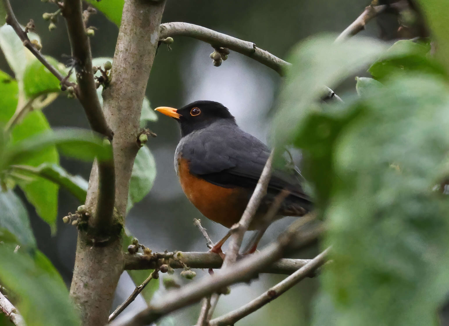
Q: How far back from the lens is the slender stem at [204, 262]? Report lengths in cm. Round it. Spell it out.
A: Sixty-eight centimetres
Q: Tell me if the slender stem at [204, 262] is wider than 3 centimetres.
A: No
Q: Give the depth of the dark brown twig at [133, 296] relative to the camera. Report lengths in cm. Round it. Spell it out.
A: Sixty-seven centimetres
